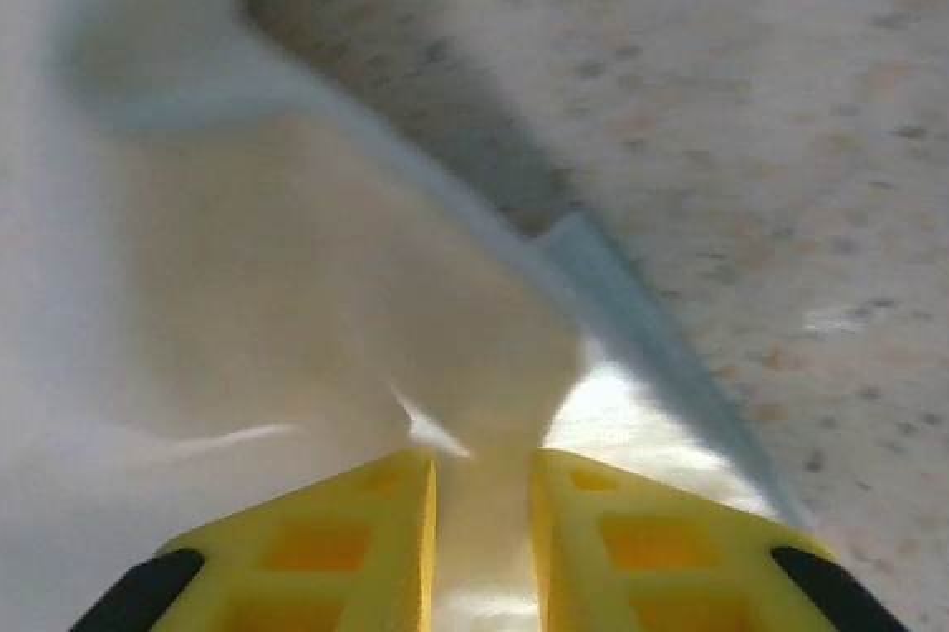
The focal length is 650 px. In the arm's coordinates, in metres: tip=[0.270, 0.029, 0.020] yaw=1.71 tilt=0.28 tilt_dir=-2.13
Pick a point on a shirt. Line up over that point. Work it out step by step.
Shirt: at (237, 333)
Where the gripper would land: (491, 455)
Gap right in the image ≈ -0.040 m
Gap up in the image ≈ 0.017 m
Image right, in the arm's axes = (cos(yaw), sin(yaw)) = (cos(1.71), sin(1.71)) = (-0.139, 0.990)
Image up, in the arm's axes = (-sin(yaw), cos(yaw)) = (-0.990, -0.139)
Move = gap right × image right + gap up × image up = -0.040 × (-0.139, 0.990) + 0.017 × (-0.990, -0.139) = (-0.011, -0.042) m
Goal = tip + move = (0.270, 0.029) + (-0.011, -0.042) = (0.259, -0.013) m
Length of the move = √((-0.011)² + (-0.042)²) = 0.043 m
Already lined up (within 0.02 m)? 0.043 ≥ 0.02, so no
